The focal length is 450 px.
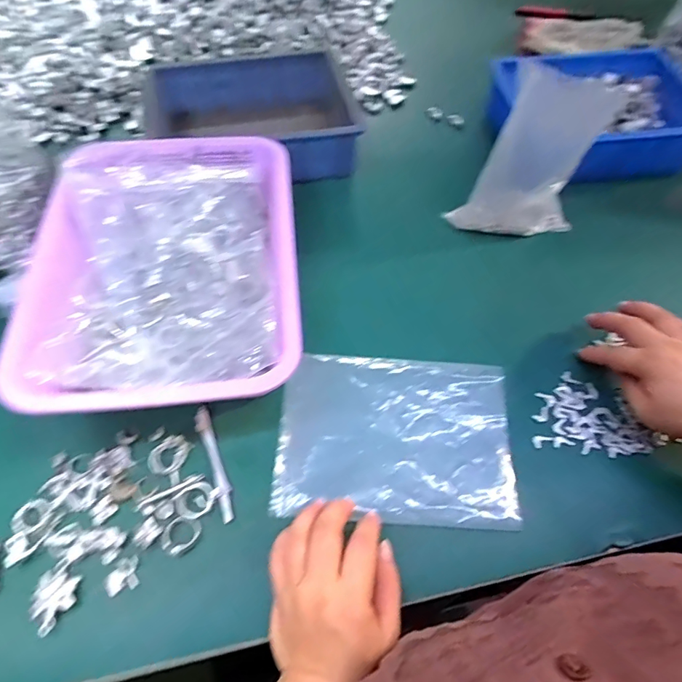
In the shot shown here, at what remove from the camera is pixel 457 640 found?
0.237 meters

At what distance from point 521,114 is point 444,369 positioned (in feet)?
0.859

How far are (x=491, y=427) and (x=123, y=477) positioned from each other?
0.313 m

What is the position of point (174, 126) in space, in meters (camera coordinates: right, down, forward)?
(-0.224, -0.290, 0.614)

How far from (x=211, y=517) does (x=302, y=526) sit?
87mm

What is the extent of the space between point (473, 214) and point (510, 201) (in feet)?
0.138

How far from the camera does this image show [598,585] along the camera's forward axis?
0.795 feet

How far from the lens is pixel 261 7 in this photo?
24.94 inches

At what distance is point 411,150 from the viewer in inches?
23.92

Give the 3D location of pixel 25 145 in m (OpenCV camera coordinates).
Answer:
(-0.329, -0.203, 0.473)

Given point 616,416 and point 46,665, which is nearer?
point 46,665

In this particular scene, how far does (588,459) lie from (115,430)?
41.7 centimetres

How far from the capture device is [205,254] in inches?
17.26

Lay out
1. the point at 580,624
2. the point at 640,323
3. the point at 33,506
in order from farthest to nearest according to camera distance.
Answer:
the point at 640,323, the point at 33,506, the point at 580,624

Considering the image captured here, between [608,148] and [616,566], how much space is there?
0.596 metres

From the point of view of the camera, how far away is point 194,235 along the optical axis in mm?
446

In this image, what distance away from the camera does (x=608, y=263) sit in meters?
0.732

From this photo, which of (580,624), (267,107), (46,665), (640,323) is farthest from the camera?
(267,107)

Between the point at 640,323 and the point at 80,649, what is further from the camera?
the point at 640,323

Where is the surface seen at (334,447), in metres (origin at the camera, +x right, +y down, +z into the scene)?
(-0.006, 0.094, 0.400)

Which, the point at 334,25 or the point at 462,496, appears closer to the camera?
the point at 462,496

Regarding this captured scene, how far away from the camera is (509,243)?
54.0cm

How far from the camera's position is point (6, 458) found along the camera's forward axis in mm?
382
